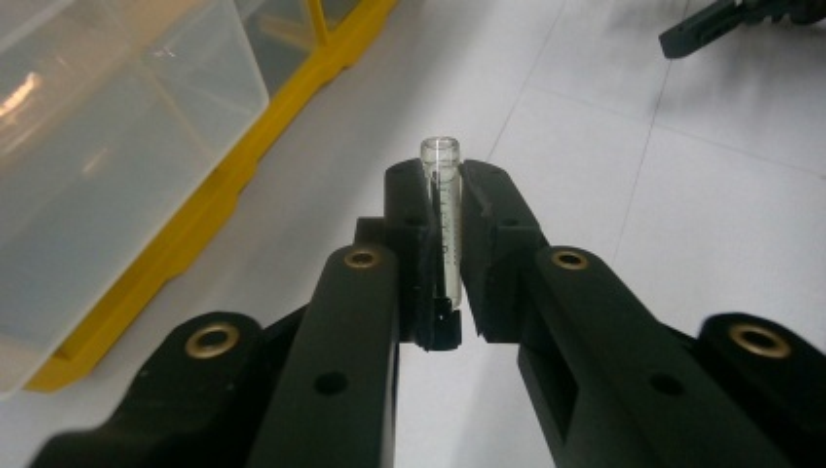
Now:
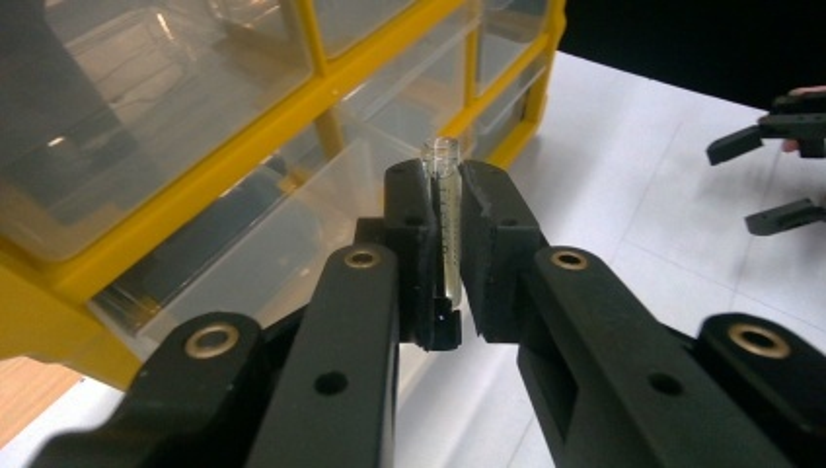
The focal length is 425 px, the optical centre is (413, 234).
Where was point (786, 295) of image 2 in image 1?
[707, 122]
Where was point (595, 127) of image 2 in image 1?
out of view
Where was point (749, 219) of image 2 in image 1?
[663, 36]
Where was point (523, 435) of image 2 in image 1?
hidden
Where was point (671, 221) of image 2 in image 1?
[580, 58]
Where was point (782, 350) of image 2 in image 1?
on the gripper
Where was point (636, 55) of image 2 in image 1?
out of view
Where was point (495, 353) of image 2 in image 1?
hidden
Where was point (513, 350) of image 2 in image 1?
hidden
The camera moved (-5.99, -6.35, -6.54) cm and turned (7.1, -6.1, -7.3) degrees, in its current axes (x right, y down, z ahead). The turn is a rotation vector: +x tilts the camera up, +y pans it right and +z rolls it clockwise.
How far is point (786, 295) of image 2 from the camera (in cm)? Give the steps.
Match in image 1: (707, 122)
Lens distortion: small
With the camera's turn undone = (707, 122) rotated by (-7.1, 6.1, 7.3) degrees = (782, 213)
Parallax in y = 213 - 295 = -82 px
Pixels from centre = 213 - 234 = -21 px
Depth = (focal length * move down - pixels from centre * move ahead) / parallax = (425 * (-6.35) - (-21) * (-6.54)) / (-82) = (-2698.75 - 137.34) / (-82) = -2836.09 / (-82) = 34.6 cm
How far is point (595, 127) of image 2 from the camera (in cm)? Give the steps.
Match in image 1: out of view, so can't triangulate
Estimated depth ~ 46.5 cm
